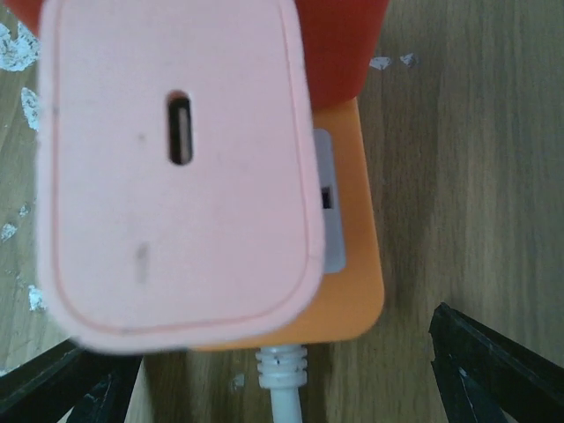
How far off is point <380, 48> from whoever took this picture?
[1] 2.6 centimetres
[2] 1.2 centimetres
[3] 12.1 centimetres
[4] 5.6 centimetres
[3] 12.1 centimetres

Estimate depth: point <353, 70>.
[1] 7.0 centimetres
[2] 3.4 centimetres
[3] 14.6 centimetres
[1] 7.0 centimetres

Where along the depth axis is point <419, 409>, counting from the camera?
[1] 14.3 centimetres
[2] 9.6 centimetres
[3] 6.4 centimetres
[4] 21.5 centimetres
[2] 9.6 centimetres

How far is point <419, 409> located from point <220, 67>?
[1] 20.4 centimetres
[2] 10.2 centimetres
[2] 10.2 centimetres

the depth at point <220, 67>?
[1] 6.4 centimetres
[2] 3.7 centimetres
[2] 3.7 centimetres

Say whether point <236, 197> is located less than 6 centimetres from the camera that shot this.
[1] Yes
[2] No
[1] Yes

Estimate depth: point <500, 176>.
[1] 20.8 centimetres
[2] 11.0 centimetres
[2] 11.0 centimetres

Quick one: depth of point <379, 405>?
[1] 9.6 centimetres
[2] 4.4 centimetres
[1] 9.6 centimetres

